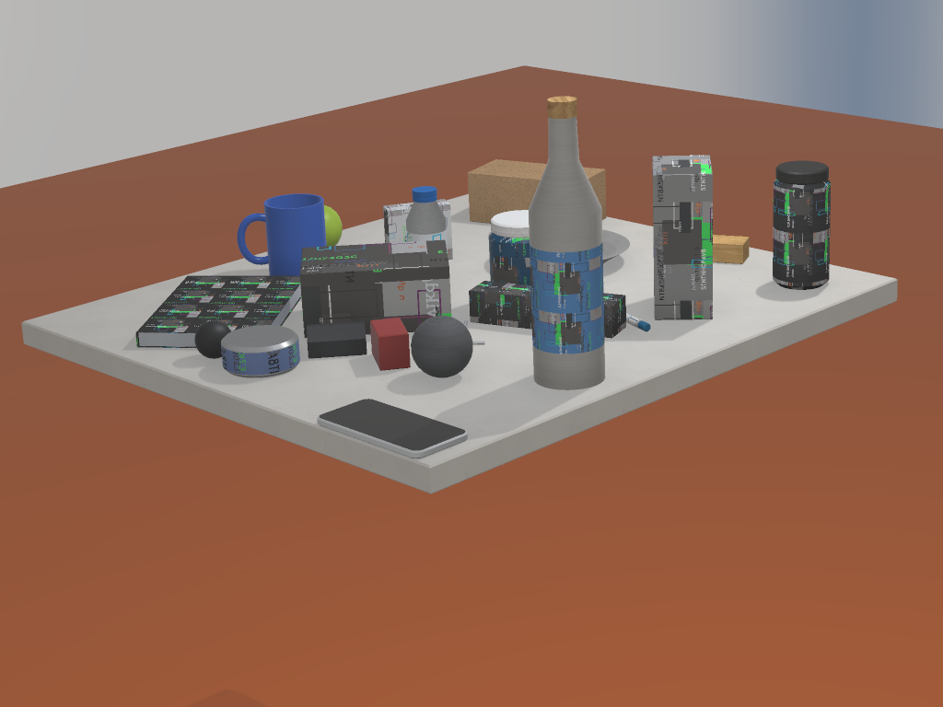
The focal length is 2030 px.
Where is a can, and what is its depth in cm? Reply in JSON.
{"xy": [260, 351], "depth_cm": 218.7}
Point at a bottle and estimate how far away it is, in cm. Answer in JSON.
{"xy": [566, 263], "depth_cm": 207.9}
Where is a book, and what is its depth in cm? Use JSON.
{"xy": [219, 305], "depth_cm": 239.3}
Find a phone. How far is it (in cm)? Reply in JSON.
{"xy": [392, 428], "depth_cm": 201.6}
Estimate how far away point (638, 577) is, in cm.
385.8
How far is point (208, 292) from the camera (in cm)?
244.4
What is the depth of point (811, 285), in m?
2.41
